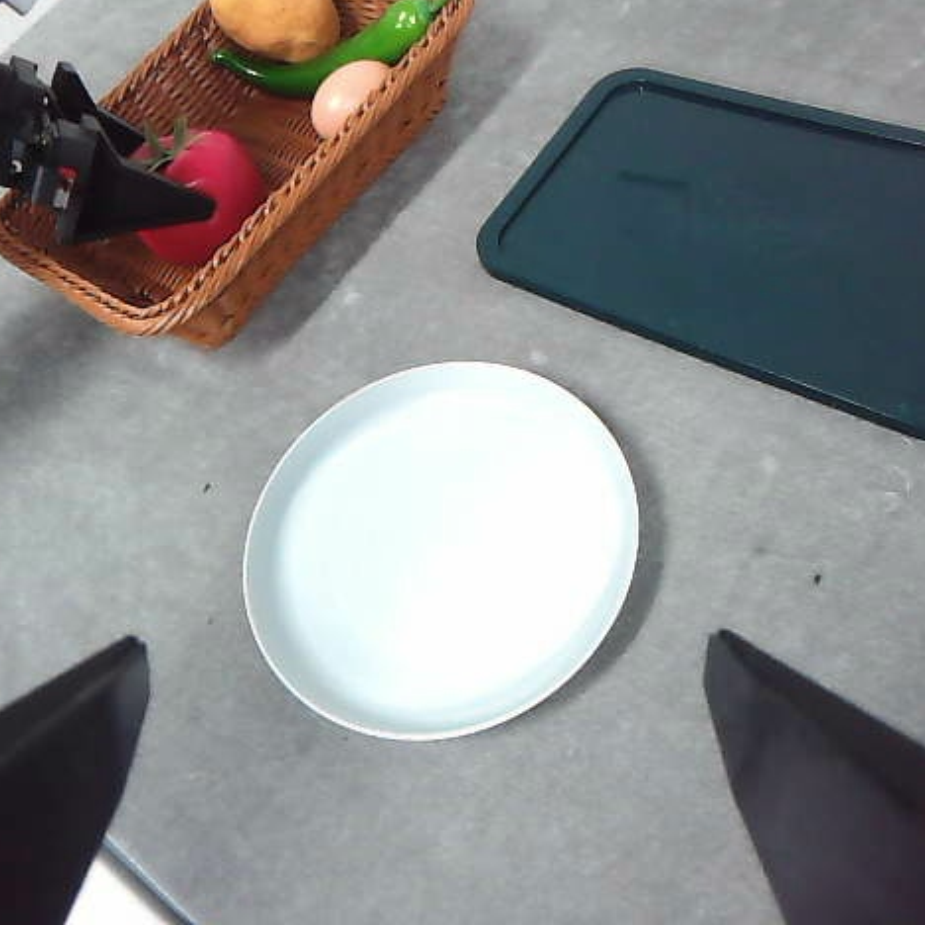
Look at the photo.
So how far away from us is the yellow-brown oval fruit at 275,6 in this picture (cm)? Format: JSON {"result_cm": 55.6}
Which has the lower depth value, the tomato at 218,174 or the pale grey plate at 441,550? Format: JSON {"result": "pale grey plate"}
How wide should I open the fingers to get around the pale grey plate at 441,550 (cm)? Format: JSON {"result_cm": 18.4}
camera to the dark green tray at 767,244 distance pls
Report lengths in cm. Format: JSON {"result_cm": 44.8}
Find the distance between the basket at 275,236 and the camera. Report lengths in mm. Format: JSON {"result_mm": 500}
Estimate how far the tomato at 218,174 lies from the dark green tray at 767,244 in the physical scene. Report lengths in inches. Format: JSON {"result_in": 11.7}
